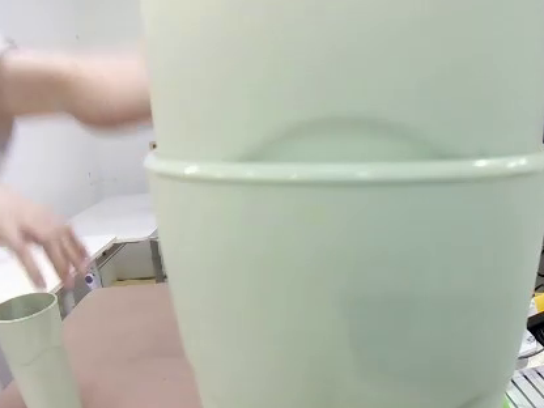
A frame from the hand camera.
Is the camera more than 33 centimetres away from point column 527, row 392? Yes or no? Yes.
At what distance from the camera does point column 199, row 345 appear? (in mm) 81 millimetres.
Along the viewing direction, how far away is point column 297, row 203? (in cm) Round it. 6 centimetres.
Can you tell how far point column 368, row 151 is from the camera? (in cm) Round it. 6 centimetres.
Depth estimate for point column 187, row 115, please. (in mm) 68 millimetres.
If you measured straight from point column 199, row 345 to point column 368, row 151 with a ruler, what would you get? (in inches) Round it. 2 inches.
